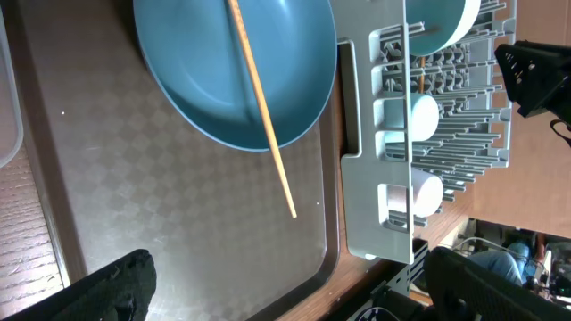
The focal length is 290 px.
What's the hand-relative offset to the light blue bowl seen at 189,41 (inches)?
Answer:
3.4 to the left, 2.2 up and 8.0 forward
